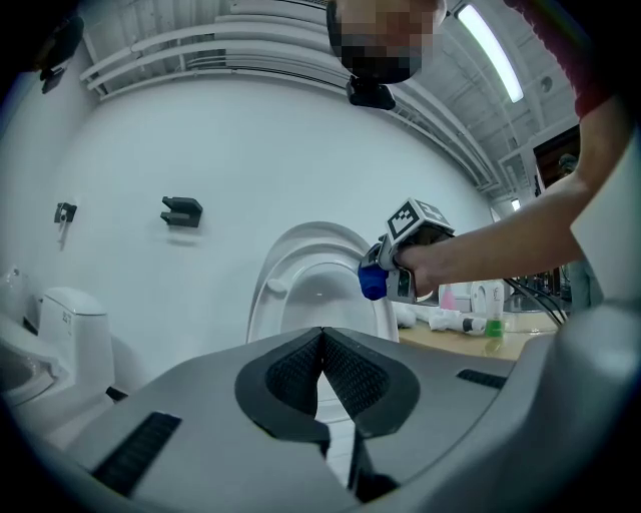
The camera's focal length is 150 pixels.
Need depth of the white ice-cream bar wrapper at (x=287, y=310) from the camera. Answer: No white ice-cream bar wrapper visible.
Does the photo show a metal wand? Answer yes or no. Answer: No.
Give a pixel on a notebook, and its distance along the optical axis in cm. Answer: Not found.
